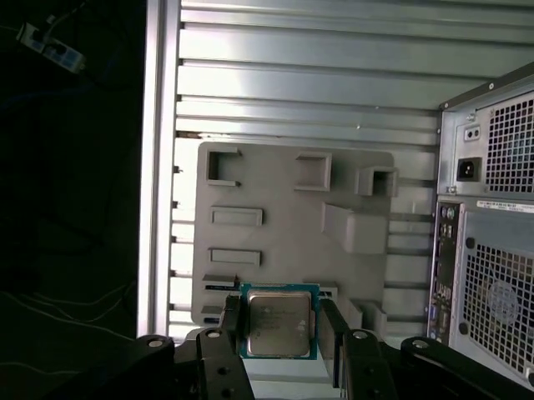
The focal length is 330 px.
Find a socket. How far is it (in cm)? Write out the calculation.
Position in the image: (62, 54)
Edge pixels: (20, 30), (82, 66)
Span in pixels = sqrt((82 - 20)^2 + (66 - 30)^2) = 72 px
Real span: about 24.7 cm
Depth = focal length * real span / span in pixels = 330 * 24.7 / 72 = 113.2 cm
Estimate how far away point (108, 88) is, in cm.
117.5
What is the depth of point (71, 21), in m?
1.160
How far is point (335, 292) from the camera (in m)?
0.352
